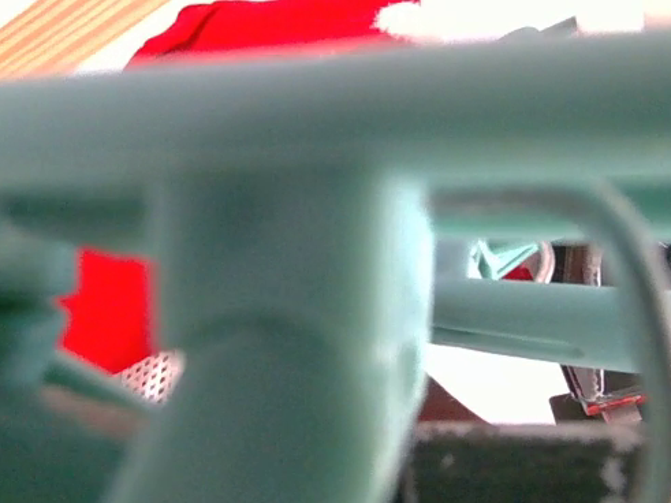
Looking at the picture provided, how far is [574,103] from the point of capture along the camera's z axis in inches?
1.63

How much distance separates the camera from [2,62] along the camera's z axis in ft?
1.36

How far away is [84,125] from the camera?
0.05 metres

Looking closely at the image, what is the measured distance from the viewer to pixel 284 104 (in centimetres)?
4.5

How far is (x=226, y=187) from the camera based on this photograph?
46 mm

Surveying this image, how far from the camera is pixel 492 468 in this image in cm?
3.2

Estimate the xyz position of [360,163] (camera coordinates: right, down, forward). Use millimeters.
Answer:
(2, -7, 45)

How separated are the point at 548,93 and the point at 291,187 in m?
0.02

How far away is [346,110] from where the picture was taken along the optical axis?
4.5 centimetres

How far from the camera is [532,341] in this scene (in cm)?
9.9

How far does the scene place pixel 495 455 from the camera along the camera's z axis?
0.108 ft

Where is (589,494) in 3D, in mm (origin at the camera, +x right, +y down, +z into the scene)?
(14, 13, 31)

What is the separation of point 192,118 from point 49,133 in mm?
13

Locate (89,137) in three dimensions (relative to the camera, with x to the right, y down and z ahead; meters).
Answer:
(-0.020, -0.009, 0.048)

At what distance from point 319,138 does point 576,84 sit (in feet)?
0.06
